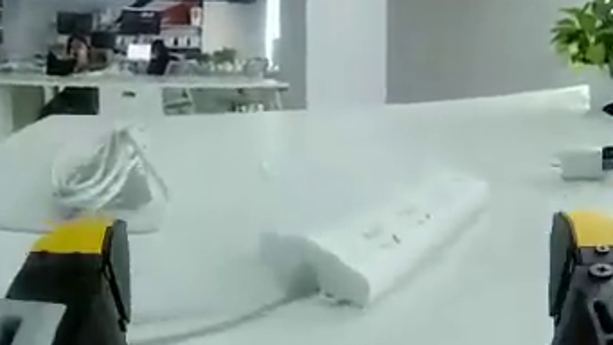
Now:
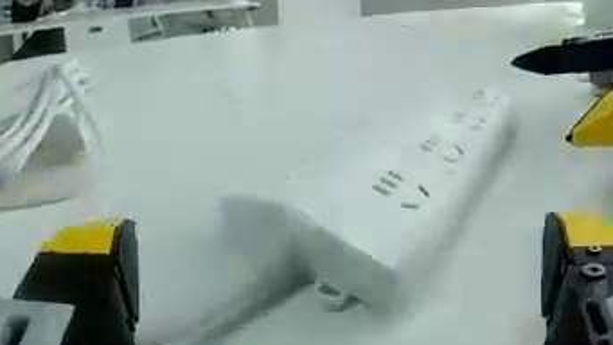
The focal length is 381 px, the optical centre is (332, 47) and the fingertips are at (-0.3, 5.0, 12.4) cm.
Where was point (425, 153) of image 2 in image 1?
[404, 216]
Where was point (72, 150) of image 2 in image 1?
[141, 200]
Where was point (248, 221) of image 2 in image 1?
[278, 250]
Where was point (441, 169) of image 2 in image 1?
[412, 227]
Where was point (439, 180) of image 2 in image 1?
[410, 233]
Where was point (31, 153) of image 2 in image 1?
[110, 199]
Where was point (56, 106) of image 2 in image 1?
[128, 164]
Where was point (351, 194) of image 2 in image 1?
[348, 236]
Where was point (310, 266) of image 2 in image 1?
[317, 279]
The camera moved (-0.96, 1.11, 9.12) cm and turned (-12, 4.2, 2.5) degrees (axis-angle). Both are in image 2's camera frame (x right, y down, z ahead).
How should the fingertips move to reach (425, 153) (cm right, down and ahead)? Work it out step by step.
Match in image 1: (404, 216)
Lens distortion: too large to triangulate
Estimated depth ≈ 17.3 cm
Right of the camera ≈ 4.4 cm
Down from the camera ≈ 5.1 cm
Offset = (right, down, depth) - fingertips = (4.4, 5.1, 17.3) - (-0.3, 5.0, 12.4) = (4.7, 0.1, 4.9) cm
Would closing now pinch that exact spot? no
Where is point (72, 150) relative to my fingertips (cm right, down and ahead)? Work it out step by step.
Match in image 1: (141, 200)
Lens distortion: too large to triangulate
Estimated depth ≈ 20.8 cm
Right of the camera ≈ -17.6 cm
Down from the camera ≈ 7.0 cm
Offset = (right, down, depth) - fingertips = (-17.6, 7.0, 20.8) - (-0.3, 5.0, 12.4) = (-17.3, 2.0, 8.4) cm
Would closing now pinch that exact spot? no
